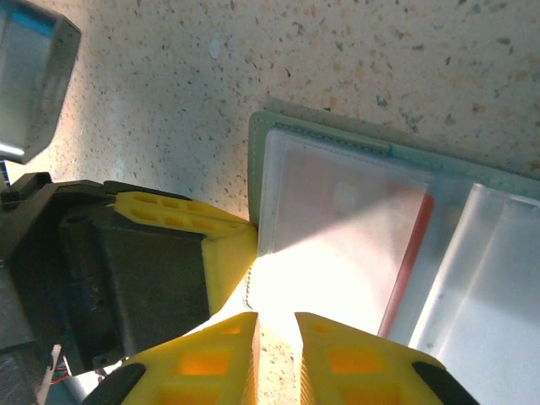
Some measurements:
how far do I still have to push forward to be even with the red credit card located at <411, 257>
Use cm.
1.7 centimeters
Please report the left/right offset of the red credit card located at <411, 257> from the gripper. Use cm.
Right by 4.2 centimeters
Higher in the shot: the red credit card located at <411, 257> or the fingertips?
The red credit card located at <411, 257>
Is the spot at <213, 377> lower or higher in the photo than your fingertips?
Lower
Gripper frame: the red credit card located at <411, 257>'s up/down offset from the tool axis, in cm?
Up by 1.2 centimeters
